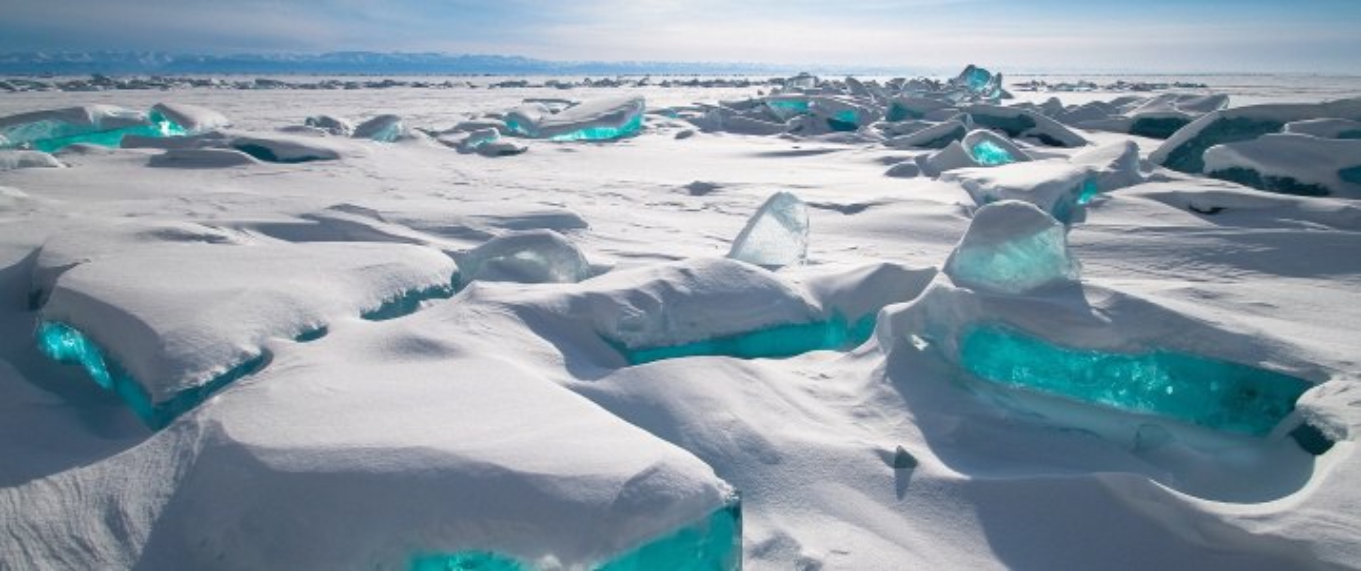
sensor-to-blue ice shard at [1135, 379] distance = 2.7m
the snow-covered ice block at [225, 305] depth from viewpoint = 2.6m
